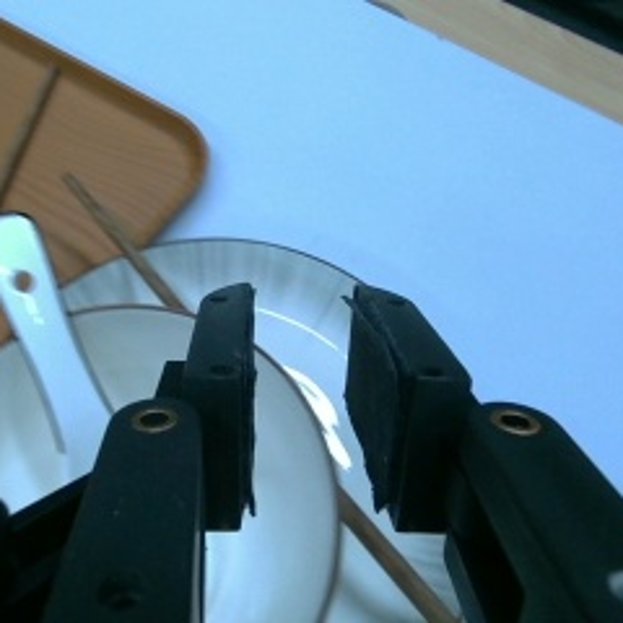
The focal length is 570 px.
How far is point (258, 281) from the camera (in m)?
0.233
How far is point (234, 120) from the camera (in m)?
0.300
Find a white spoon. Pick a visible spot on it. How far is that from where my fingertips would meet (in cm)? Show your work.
Where the fingertips would meet: at (298, 344), depth ≈ 11.2 cm
White spoon: at (9, 242), depth ≈ 15.6 cm
Forward = object depth − fingertip depth = 15.6 − 11.2 = 4.4 cm
Right of the fingertips ≈ -7.6 cm
Down from the fingertips ≈ -2.5 cm
Straight-line distance = √(forward² + right² + down²) = √(4.4² + (-7.6)² + (-2.5)²) = 9.1 cm
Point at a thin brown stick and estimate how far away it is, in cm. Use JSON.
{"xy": [385, 554], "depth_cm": 19.8}
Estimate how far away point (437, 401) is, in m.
0.075
